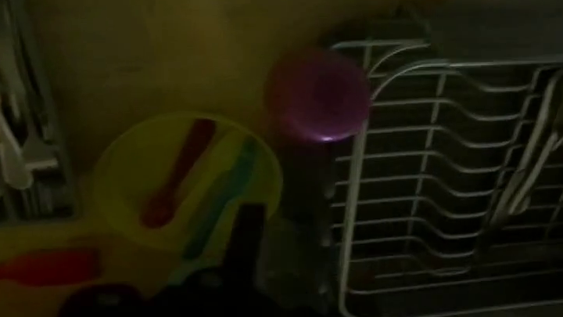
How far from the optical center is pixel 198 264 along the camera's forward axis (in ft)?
2.126

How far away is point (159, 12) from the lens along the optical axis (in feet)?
1.564

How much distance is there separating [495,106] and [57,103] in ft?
1.293

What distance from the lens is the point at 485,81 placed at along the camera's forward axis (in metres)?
0.497

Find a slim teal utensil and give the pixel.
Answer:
(226,195)

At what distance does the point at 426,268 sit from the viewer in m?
0.672

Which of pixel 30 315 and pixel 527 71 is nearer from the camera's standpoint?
pixel 527 71

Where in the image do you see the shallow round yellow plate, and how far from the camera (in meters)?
(114, 185), 0.582 meters

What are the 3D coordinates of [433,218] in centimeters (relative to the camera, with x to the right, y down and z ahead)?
(16.9, 6.7, 62.7)

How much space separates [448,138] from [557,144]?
0.349 ft

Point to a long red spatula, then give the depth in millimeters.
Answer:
(51, 268), 643 millimeters

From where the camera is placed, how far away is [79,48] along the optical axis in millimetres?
487

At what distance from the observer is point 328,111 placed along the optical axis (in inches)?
15.07

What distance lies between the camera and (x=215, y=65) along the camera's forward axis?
1.685 ft

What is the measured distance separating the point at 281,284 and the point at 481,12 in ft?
1.209

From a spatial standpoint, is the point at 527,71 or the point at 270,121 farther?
the point at 270,121

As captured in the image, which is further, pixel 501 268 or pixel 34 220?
pixel 501 268

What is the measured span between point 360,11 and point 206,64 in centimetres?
14.2

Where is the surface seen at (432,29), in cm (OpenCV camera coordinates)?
(12.6, -10.8, 47.4)

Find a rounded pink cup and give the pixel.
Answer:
[318, 96]

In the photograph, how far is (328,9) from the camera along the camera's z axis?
491mm

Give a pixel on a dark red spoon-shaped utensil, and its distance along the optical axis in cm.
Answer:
[169,189], 59.1 cm
